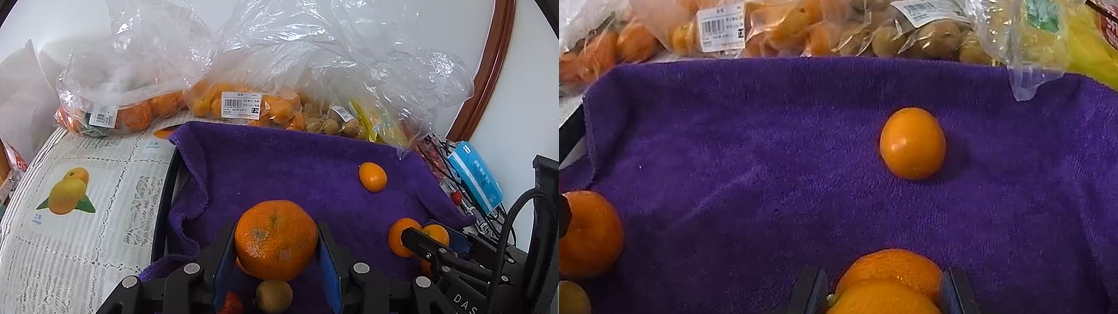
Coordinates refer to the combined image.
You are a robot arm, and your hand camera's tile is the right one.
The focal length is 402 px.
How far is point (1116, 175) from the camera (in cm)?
16.4
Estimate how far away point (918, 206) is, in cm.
18.8
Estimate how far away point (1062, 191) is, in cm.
18.7
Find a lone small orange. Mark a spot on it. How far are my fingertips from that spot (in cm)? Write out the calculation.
Where the fingertips would meet: at (887, 287), depth ≈ 12.9 cm
Lone small orange: at (912, 142), depth ≈ 18.4 cm
Forward = object depth − fingertip depth = 18.4 − 12.9 = 5.5 cm
Right of the fingertips ≈ 1.2 cm
Down from the fingertips ≈ -5.2 cm
Total distance = √(forward² + right² + down²) = √(5.5² + 1.2² + (-5.2)²) = 7.7 cm
